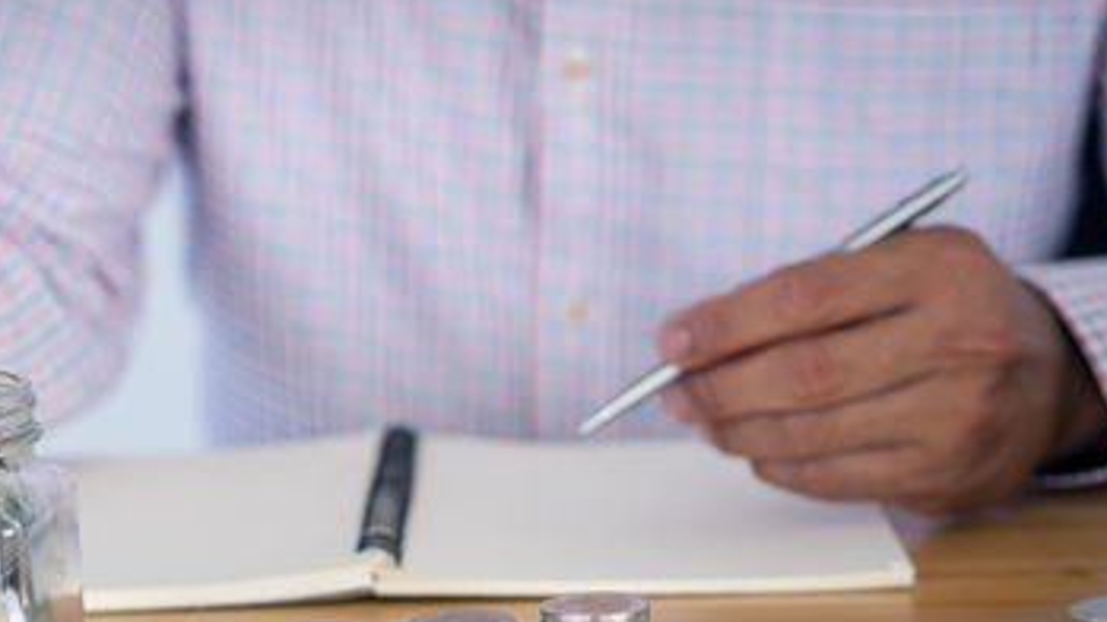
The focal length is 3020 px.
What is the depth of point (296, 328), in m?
1.178
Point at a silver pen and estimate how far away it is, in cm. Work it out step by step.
Location: (848, 242)
Endpoints: (578, 433), (965, 172)
Size in the image = sqrt((965 - 578)^2 + (433 - 172)^2) = 467 px
True size ≈ 13.9 cm
Distance from the camera = focal length * true size / size in the image = 3020 * 13.9 / 467 = 89.9 cm
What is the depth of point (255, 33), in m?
1.151
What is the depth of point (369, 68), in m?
1.151
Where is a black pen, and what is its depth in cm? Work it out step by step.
Location: (388, 493)
Endpoints: (379, 550), (401, 426)
Size in the image = sqrt((401 - 379)^2 + (550 - 426)^2) = 126 px
True size ≈ 3.7 cm
Distance from the camera = focal length * true size / size in the image = 3020 * 3.7 / 126 = 88.7 cm
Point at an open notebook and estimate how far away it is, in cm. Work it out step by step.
Location: (461, 525)
Endpoints: (80, 518), (886, 525)
Size in the image = sqrt((886 - 80)^2 + (525 - 518)^2) = 806 px
True size ≈ 23.7 cm
Distance from the camera = focal length * true size / size in the image = 3020 * 23.7 / 806 = 88.8 cm
